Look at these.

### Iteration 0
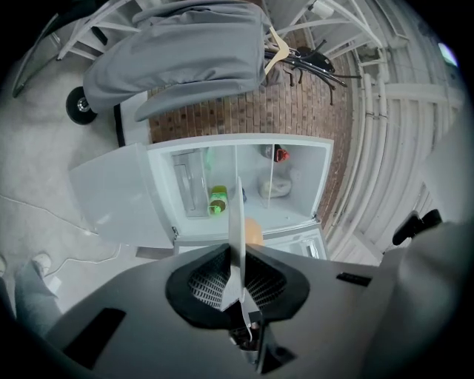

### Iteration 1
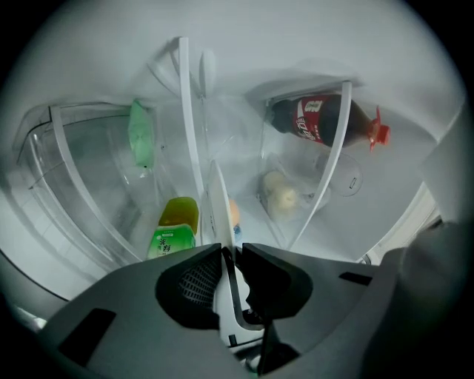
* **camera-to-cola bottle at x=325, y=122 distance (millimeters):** 145
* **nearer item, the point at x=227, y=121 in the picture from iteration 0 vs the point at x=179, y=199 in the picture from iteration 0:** point at x=179, y=199 in the picture from iteration 0
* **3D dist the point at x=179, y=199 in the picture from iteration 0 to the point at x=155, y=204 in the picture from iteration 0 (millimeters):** 171
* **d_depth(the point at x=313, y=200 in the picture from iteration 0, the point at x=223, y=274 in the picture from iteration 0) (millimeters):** 474
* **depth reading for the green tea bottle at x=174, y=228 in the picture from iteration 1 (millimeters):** 260
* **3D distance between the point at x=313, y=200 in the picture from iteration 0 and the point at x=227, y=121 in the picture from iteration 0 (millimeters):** 849
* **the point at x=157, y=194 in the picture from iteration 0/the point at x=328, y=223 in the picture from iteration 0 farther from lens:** point at x=328, y=223 in the picture from iteration 0
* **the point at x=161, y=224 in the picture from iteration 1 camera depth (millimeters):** 270
